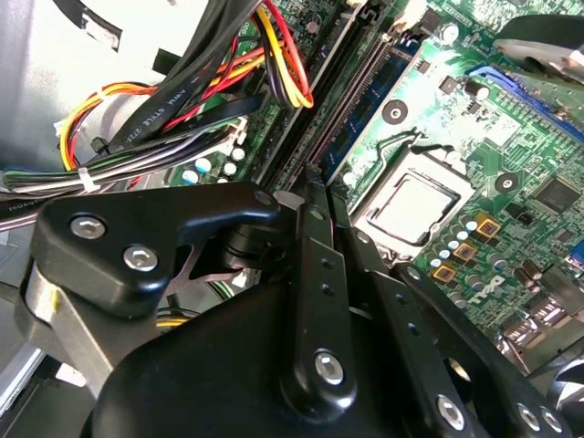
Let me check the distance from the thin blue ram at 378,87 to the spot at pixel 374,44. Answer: Approx. 17mm
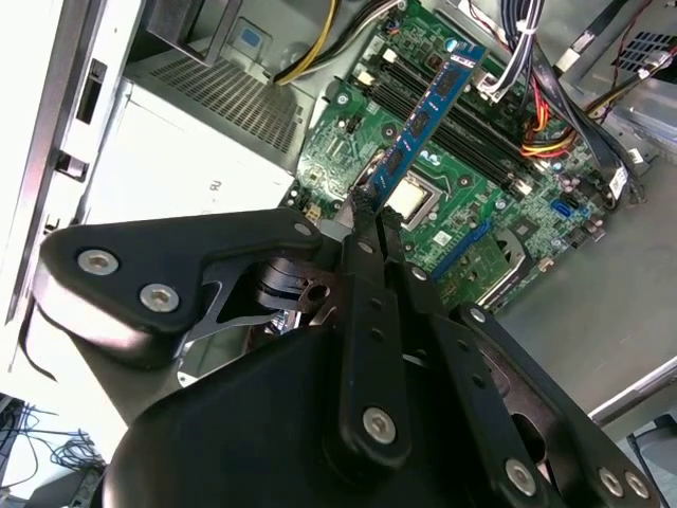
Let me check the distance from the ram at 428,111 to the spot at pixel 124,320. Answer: Approx. 128mm
